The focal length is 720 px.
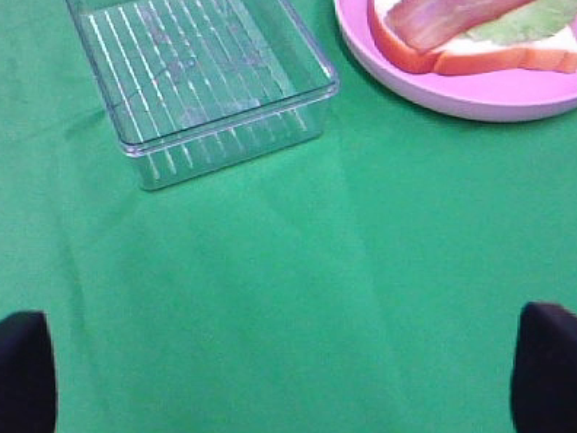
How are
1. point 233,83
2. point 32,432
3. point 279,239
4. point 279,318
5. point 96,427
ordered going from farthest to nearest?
point 233,83, point 279,239, point 279,318, point 96,427, point 32,432

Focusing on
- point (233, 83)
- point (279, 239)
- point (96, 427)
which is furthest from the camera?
point (233, 83)

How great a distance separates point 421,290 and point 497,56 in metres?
0.179

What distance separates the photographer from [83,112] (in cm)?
46.3

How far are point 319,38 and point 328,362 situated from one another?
0.788 ft

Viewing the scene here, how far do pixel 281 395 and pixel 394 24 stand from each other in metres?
0.258

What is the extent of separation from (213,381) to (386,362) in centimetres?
8.9

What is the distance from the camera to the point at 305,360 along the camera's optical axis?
374mm

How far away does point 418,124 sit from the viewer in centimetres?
46.4

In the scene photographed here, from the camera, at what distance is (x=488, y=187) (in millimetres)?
438

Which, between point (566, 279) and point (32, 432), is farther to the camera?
point (566, 279)

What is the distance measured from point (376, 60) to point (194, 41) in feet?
0.439

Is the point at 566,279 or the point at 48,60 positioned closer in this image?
the point at 566,279

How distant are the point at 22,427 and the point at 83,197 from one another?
0.332 meters

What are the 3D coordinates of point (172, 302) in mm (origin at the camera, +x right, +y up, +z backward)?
(-62, -46, -390)

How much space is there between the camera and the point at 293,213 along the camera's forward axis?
1.392 feet

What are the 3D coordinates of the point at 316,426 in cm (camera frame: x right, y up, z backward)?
(1.4, -10.1, -35.7)

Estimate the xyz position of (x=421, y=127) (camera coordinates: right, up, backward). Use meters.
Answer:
(0.086, 0.058, -0.463)

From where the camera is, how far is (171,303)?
39.0 cm

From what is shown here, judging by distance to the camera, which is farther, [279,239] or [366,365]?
[279,239]

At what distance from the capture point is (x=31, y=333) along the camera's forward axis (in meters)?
0.110

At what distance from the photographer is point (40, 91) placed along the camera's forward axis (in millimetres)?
473

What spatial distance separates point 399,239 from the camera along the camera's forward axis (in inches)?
16.38
